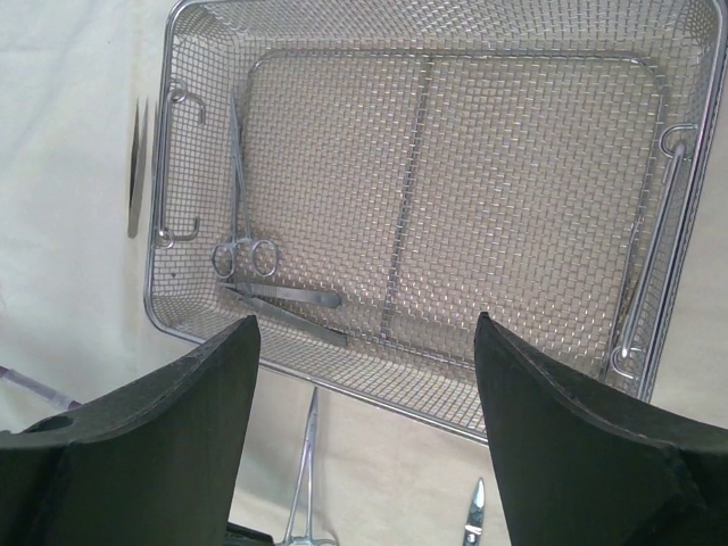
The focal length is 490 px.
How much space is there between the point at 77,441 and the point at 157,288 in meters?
0.357

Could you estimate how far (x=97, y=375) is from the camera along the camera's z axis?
52.3cm

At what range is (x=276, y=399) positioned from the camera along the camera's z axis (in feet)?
1.381

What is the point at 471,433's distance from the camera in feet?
0.925

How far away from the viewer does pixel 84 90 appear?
50.2 centimetres

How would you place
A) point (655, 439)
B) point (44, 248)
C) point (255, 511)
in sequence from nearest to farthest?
1. point (655, 439)
2. point (255, 511)
3. point (44, 248)

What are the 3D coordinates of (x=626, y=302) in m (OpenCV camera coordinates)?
(0.161, 0.018, 0.298)

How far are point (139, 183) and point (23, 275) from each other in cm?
21.9

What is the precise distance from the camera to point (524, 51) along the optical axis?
0.315m

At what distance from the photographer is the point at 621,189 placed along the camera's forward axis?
296mm

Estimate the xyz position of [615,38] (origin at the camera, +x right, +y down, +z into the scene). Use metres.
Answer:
(0.152, -0.142, 0.292)

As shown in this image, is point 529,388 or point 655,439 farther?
point 529,388

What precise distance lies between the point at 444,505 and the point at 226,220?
0.290 m

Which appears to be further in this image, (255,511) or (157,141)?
(255,511)

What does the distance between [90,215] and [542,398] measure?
531 mm

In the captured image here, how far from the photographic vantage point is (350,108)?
0.372 meters

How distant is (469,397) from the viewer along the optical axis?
0.333 m

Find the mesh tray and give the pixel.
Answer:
(532,182)
